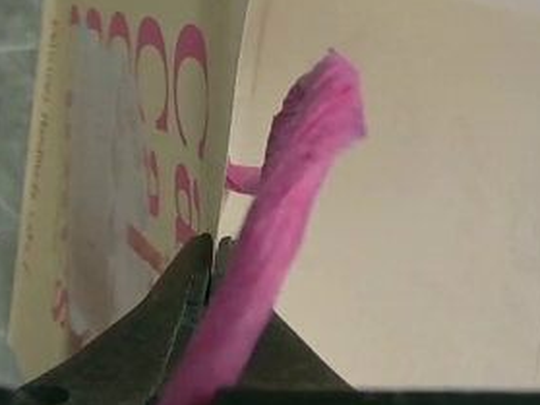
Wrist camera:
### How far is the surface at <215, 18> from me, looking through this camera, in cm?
15.8 centimetres or so.

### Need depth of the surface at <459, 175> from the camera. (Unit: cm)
27.8 centimetres.

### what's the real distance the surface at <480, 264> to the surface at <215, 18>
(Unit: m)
About 0.168 metres apart.

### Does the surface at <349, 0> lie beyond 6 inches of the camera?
yep

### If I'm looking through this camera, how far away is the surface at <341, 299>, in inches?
It's roughly 10.6 inches from the lens.

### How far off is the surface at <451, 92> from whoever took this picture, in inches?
Maybe 10.6 inches.

